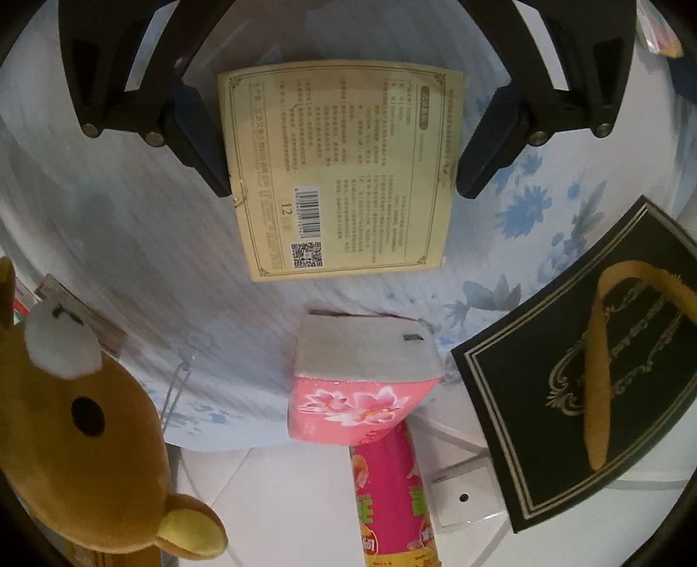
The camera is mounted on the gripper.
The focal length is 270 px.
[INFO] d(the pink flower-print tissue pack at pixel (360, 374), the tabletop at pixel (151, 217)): 143 mm
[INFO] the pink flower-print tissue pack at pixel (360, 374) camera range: 135 mm
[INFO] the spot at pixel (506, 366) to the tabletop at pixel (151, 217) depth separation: 63 mm
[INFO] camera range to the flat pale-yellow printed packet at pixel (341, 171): 105 mm
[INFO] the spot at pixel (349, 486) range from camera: 283 mm
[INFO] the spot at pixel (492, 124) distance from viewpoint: 73 mm
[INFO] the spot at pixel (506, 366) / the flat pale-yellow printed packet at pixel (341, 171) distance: 189 mm
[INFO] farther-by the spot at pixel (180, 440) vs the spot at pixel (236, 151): 258 mm
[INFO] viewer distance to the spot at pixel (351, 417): 150 mm
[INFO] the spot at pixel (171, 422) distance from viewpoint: 292 mm
